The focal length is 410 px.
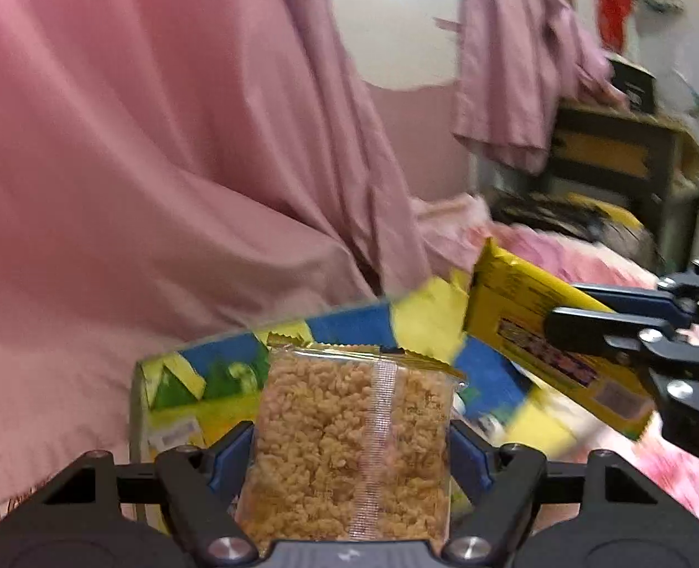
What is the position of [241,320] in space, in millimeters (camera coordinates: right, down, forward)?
(-110, 36, 408)

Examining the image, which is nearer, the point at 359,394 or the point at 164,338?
the point at 359,394

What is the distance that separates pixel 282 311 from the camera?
1.398 feet

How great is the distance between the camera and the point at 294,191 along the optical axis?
1.364 ft

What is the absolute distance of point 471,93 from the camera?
27.43 inches

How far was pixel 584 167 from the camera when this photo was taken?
0.761 metres

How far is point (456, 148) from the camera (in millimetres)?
737

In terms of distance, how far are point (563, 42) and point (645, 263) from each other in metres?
0.477

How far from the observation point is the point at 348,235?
0.474m

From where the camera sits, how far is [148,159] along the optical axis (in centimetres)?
26.4

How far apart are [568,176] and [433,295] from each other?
1.955 ft

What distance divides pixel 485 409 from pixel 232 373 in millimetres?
228

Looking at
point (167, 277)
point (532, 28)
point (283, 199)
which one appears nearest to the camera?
point (167, 277)

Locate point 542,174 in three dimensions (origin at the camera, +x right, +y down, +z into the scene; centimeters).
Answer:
(44.4, -26.4, 85.4)

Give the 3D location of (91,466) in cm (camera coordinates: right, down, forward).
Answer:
(-6.2, 4.1, 7.6)

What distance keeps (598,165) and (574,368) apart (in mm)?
783

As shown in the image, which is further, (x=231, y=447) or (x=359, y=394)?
(x=359, y=394)

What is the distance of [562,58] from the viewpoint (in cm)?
65.8

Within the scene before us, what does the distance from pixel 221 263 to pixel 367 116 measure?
0.232 metres

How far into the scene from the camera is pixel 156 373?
34.3 cm

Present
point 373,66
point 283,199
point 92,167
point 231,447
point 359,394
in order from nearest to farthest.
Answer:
point 231,447, point 359,394, point 92,167, point 283,199, point 373,66

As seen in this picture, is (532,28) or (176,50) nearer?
(176,50)
